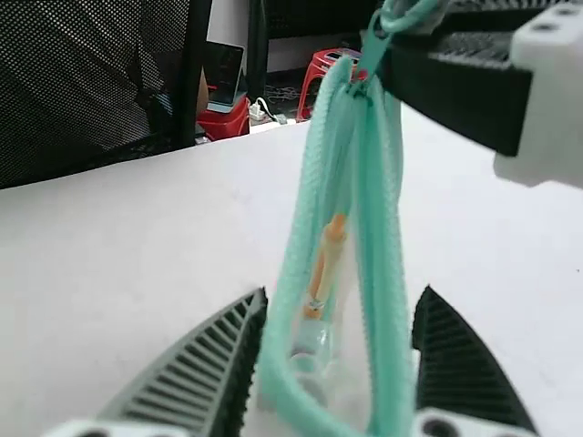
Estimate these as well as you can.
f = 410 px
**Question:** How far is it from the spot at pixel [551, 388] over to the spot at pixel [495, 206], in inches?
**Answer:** I get 9.4 in.

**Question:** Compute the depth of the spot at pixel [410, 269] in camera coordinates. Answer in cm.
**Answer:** Around 40.0 cm.

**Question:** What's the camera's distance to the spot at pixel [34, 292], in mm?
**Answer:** I'd say 339 mm.

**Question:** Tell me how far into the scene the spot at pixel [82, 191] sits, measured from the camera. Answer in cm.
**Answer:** Around 44.4 cm.

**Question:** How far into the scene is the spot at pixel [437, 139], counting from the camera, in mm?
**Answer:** I'd say 615 mm.

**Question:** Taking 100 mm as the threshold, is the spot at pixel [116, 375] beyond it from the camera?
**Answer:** Yes

